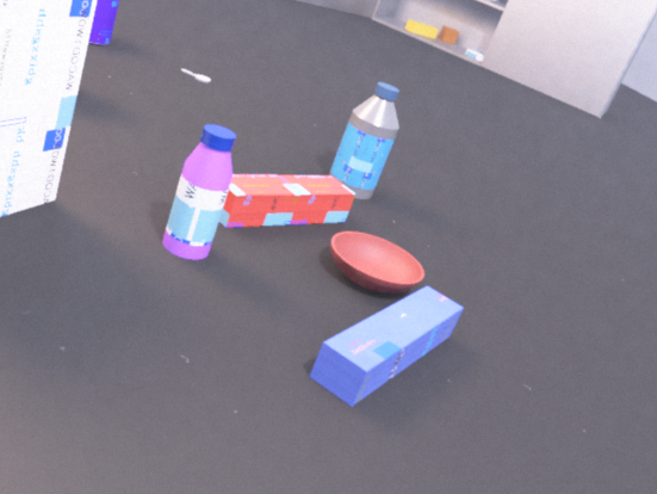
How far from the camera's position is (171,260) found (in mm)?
720

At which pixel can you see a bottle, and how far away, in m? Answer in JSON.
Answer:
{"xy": [200, 195], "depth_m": 0.706}

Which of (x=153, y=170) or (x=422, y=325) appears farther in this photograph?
(x=153, y=170)

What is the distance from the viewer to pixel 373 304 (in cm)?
78.3

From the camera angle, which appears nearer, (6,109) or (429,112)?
(6,109)

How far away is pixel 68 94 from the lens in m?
0.691

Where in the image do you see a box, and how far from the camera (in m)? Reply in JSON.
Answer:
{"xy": [384, 344], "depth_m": 0.644}

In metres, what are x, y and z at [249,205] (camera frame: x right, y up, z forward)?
(-0.084, 0.044, 0.828)

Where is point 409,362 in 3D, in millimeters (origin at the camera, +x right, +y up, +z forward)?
(73, -104, 693)

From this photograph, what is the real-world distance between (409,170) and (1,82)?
29.30 inches

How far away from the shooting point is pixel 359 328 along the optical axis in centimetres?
65.2

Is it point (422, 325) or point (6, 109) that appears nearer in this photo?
point (6, 109)

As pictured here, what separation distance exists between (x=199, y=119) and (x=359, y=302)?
0.461 meters

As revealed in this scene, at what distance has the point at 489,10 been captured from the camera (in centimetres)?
271.9

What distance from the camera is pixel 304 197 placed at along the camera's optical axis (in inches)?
34.59

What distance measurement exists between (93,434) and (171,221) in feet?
0.920

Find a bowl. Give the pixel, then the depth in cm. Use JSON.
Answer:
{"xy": [376, 263], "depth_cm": 86.0}

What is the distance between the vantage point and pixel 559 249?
1.147 metres

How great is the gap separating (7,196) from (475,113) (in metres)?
1.344

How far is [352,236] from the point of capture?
33.71 inches
